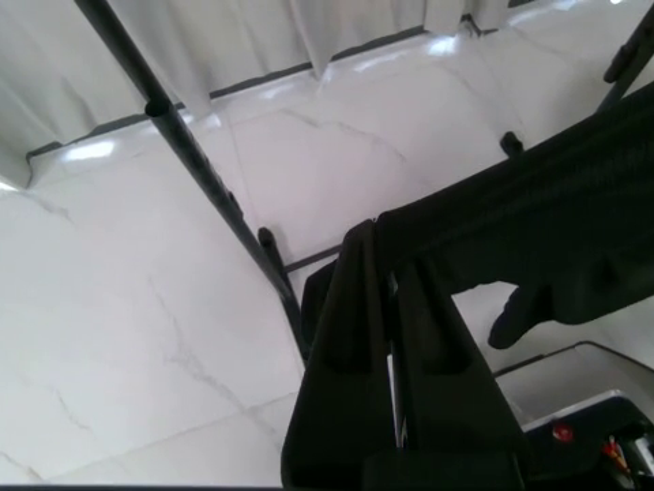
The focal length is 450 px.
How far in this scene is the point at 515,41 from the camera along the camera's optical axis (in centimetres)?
135.0

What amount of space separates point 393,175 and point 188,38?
657mm

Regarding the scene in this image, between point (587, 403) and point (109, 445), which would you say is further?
point (109, 445)

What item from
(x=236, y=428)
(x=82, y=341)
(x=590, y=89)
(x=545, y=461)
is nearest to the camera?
(x=545, y=461)

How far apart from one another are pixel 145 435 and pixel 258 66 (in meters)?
1.036

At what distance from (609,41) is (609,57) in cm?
6.4

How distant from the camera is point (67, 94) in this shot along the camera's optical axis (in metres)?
1.227

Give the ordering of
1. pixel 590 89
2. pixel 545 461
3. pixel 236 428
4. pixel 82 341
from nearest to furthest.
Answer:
pixel 545 461
pixel 236 428
pixel 82 341
pixel 590 89

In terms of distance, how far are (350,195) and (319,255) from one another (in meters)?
0.193

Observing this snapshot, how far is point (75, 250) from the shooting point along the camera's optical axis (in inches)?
48.06

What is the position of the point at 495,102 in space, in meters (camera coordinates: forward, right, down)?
(1.274, 0.490, -0.414)

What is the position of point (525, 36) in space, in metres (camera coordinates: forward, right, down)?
(1.353, 0.616, -0.650)

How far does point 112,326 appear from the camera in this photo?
113.2 centimetres

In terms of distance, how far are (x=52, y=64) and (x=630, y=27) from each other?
1650mm

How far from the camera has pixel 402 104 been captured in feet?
4.274

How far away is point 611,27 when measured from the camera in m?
1.336

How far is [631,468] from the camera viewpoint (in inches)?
31.59

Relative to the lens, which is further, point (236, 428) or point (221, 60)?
point (221, 60)

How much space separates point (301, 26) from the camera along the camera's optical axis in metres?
1.201

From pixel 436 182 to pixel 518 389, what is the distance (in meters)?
0.603

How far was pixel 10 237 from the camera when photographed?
124.9 centimetres

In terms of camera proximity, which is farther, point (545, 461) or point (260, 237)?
point (260, 237)

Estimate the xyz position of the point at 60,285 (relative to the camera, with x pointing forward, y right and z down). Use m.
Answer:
(1.185, -0.701, 0.106)
